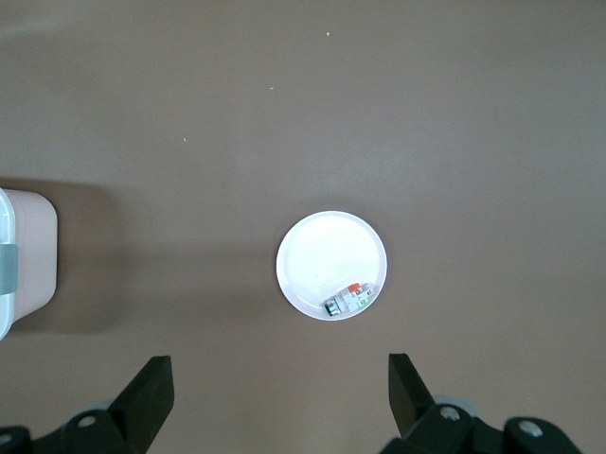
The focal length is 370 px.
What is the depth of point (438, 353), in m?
0.642
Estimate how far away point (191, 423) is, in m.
0.644
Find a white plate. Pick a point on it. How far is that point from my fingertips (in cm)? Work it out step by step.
Where the fingertips would meet: pixel (281, 361), depth ≈ 16.4 cm
White plate: pixel (331, 251), depth ≈ 62.4 cm
Ahead = object depth - fingertip depth = 62.4 - 16.4 = 46.0 cm
Right of the fingertips ≈ 5.6 cm
Down from the fingertips ≈ -2.1 cm
Distance = √(ahead² + right² + down²) = √(46.0² + 5.6² + (-2.1)²) = 46.4 cm
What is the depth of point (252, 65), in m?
0.603
